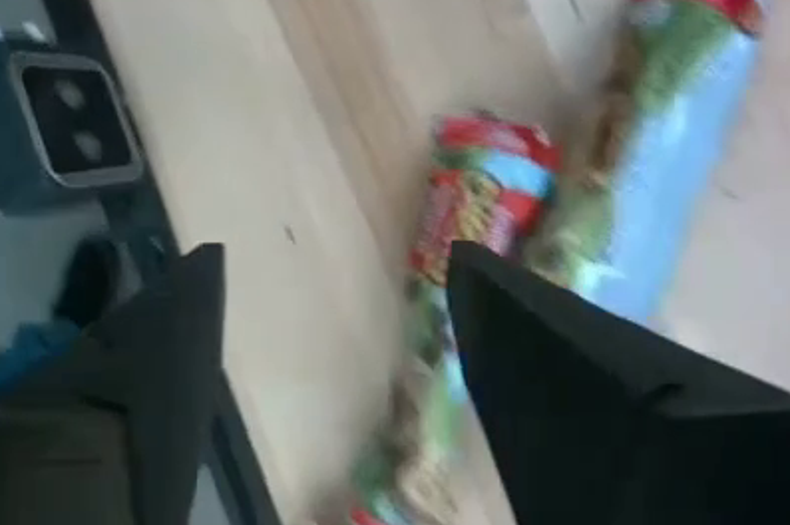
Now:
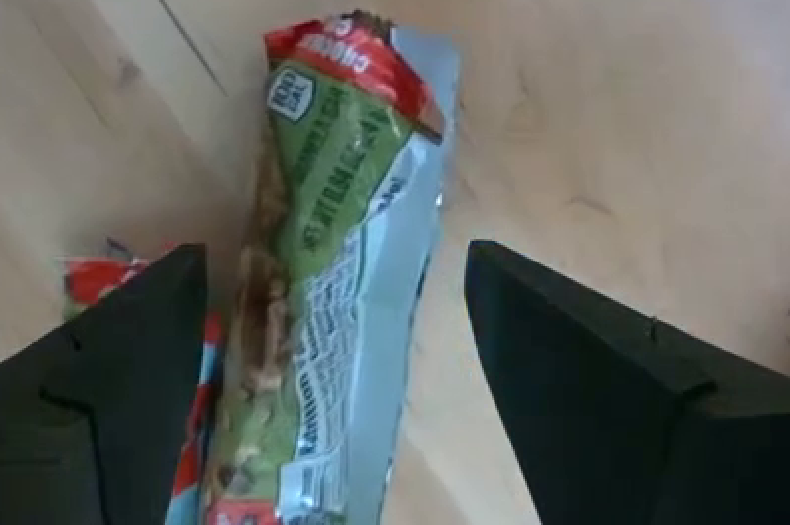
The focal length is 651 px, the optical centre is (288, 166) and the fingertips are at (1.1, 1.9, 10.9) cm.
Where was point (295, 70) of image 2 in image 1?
out of view
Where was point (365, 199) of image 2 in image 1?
[700, 67]
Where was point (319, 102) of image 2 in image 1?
[673, 11]
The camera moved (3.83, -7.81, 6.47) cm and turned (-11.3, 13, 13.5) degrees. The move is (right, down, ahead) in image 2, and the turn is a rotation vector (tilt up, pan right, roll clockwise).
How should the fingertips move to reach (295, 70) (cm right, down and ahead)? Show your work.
Same point in image 1: out of view, so can't triangulate
Depth ≈ 10.1 cm
Right of the camera = (x - centre x) · depth / focal length = (295 - 288) · 10.1 / 651 = 0.1 cm
Down from the camera = (y - centre y) · depth / focal length = (70 - 166) · 10.1 / 651 = -1.5 cm
From the fingertips = (right, down, depth) - fingertips = (0.1, -1.5, 10.1) - (1.1, 1.9, 10.9) = (-1.0, -3.4, -0.8) cm
Between the fingers? no
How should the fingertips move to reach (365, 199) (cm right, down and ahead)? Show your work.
Same point in image 1: (700, 67)
Lens distortion: small
With the camera's turn undone = (700, 67) rotated by (11.3, -13, -13.5) degrees = (489, -126)
Parallax in y = -126 - 199 = -325 px
Pixels from centre = -126 - 166 = -292 px
Depth = (focal length · move down - pixels from centre · move ahead) / parallax = (651 · (-7.81) - (-292) · 6.47) / (-325) = (-5084.31 - (-1889.24)) / (-325) = -3195.07 / (-325) = 9.8 cm
Right of the camera = (x - centre x) · depth / focal length = (365 - 288) · 9.8 / 651 = 1.2 cm
Down from the camera = (y - centre y) · depth / focal length = (199 - 166) · 9.8 / 651 = 0.5 cm
From the fingertips = (right, down, depth) - fingertips = (1.2, 0.5, 9.8) - (1.1, 1.9, 10.9) = (0.1, -1.4, -1.1) cm
Between the fingers? maybe
